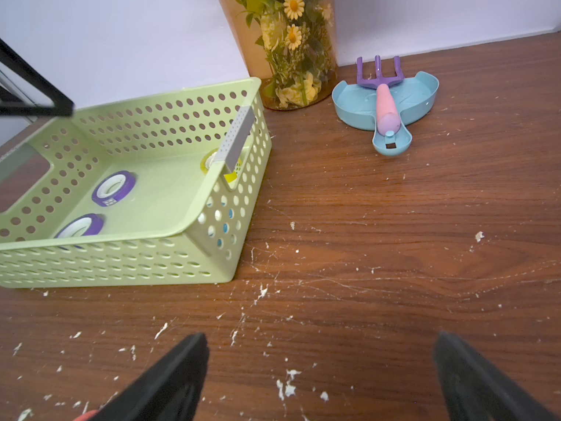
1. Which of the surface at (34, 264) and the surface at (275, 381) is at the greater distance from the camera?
the surface at (34, 264)
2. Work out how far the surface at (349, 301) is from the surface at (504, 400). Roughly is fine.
14 cm
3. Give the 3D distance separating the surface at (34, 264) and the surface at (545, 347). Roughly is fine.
39 cm
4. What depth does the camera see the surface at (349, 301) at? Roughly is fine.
19 cm
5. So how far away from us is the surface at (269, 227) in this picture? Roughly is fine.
26 cm
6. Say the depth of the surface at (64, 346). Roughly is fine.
25 cm
